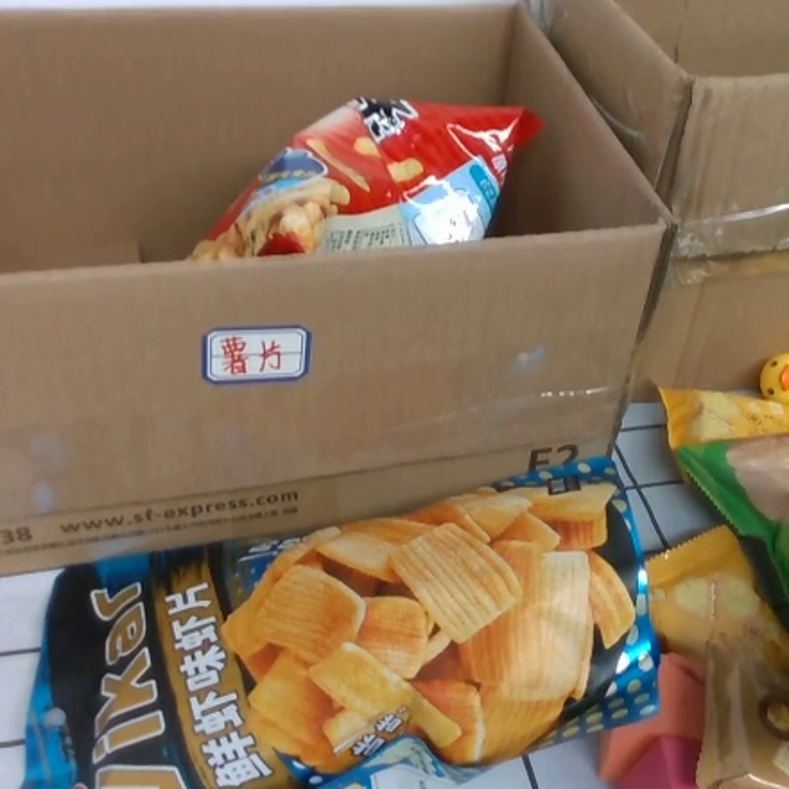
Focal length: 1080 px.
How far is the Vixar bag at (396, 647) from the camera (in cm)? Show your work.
Actual size: about 23.3 cm
Edge pixels: (27, 724), (645, 596)
Size in pixels = sqrt((645 - 27)^2 + (724 - 596)^2) = 631 px
Distance from the camera = focal length * actual size / size in pixels = 1080 * 23.3 / 631 = 39.9 cm
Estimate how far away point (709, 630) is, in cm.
43.2
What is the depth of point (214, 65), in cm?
54.7
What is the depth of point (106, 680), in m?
0.41
